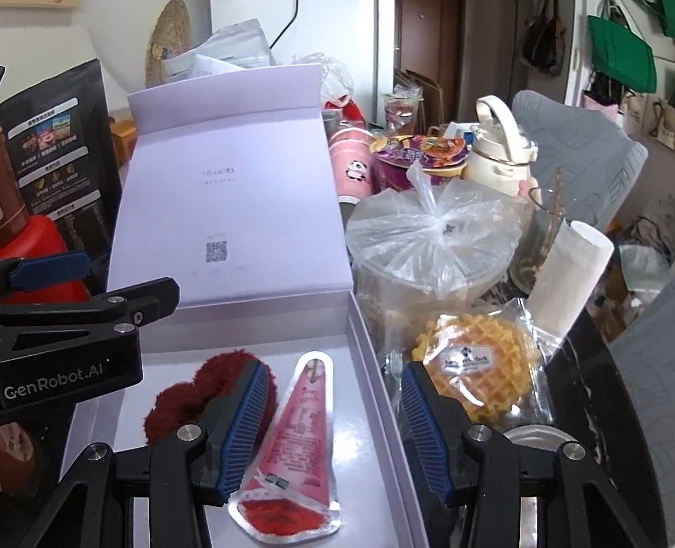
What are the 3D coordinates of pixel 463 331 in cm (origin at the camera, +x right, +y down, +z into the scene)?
(9.6, 4.3, 23.8)

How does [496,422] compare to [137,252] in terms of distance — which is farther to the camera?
[137,252]

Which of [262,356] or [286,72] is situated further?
[286,72]

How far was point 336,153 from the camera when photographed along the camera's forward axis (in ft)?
1.48

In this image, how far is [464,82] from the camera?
2981 millimetres

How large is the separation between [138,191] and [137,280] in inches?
3.96

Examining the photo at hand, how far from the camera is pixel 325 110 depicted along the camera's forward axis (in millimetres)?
635

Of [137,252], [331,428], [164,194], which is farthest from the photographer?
[164,194]

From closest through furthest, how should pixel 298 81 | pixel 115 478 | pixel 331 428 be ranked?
pixel 115 478
pixel 331 428
pixel 298 81

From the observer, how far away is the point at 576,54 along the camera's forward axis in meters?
1.09

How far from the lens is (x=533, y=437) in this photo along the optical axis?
0.547 feet

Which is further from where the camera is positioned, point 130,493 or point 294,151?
point 294,151

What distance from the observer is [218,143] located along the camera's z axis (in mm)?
320

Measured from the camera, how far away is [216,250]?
27.2 cm

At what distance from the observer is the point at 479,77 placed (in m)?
2.68

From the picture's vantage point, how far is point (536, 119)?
1.991 ft

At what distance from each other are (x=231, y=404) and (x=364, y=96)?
92.8 centimetres

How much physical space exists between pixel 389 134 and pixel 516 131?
39.5 centimetres

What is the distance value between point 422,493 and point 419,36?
12.819ft

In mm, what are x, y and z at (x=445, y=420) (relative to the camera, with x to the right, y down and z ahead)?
(31, 41, 84)

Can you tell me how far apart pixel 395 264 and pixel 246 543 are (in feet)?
0.75

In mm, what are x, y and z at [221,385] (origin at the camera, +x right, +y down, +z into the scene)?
(-80, 76, 210)

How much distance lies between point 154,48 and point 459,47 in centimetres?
362.3
